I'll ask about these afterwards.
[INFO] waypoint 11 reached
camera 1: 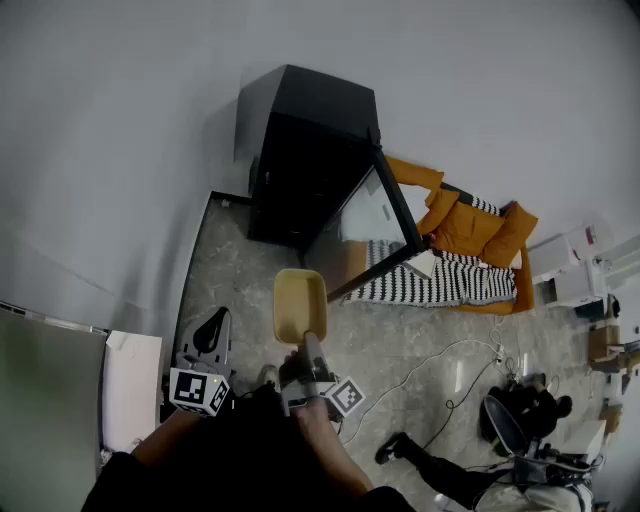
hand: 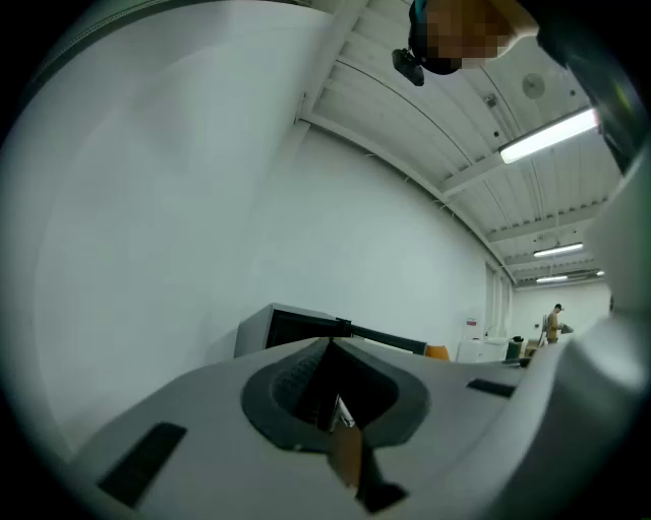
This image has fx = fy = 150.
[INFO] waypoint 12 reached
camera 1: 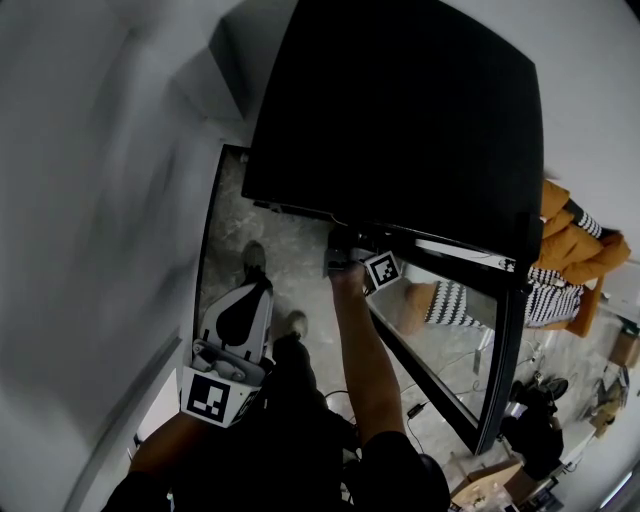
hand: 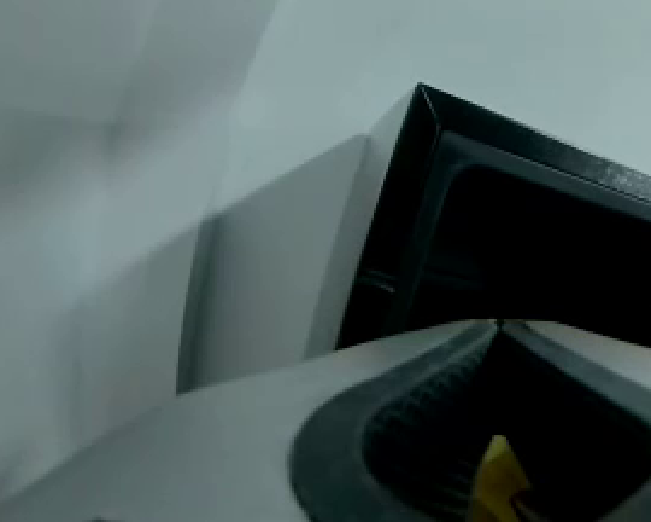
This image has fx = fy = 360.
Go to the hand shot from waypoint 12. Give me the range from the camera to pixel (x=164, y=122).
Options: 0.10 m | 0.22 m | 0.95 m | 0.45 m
0.45 m
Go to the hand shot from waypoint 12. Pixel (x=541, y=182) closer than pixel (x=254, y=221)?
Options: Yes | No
Yes
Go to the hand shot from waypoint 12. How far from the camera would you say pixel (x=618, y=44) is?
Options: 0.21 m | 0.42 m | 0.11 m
0.42 m
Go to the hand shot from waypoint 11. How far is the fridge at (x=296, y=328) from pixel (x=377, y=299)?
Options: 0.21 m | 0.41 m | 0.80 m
0.80 m
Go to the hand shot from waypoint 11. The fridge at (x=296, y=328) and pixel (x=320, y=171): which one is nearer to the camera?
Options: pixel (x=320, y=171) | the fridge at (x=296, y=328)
the fridge at (x=296, y=328)
